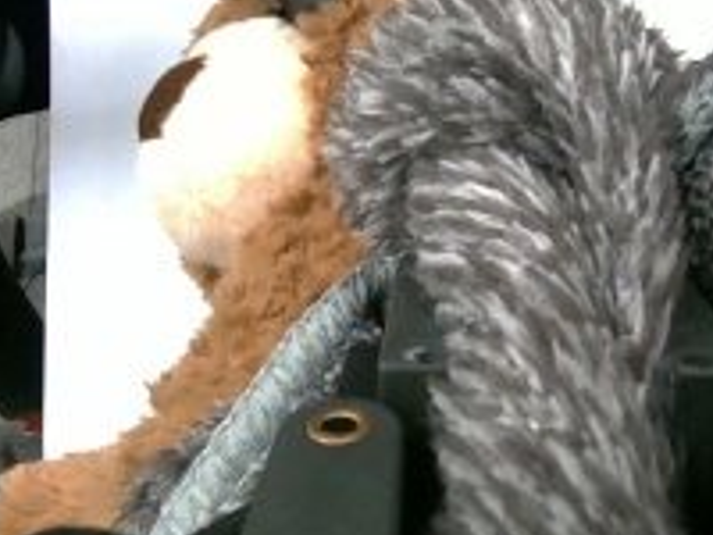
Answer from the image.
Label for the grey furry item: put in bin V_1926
Prompt: Tell me the distance between the camera and pixel 440,333. Answer in cm.
Response: approximately 8.2 cm

Prompt: I'm trying to tell which is farther from the camera, pixel 700,436 or pixel 443,19.
Response: pixel 443,19

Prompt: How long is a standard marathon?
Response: A standard marathon is about 42.2 kilometres long.

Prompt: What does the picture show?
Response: A close-up of a brown plush animal with a pale muzzle beside a streaky grey furry item, with dark gripper parts in front.

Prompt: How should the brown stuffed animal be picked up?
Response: Gently, by its soft body

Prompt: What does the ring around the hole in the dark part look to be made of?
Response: Brass-coloured metal

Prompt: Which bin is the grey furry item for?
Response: The grey furry item goes in bin V_1926.

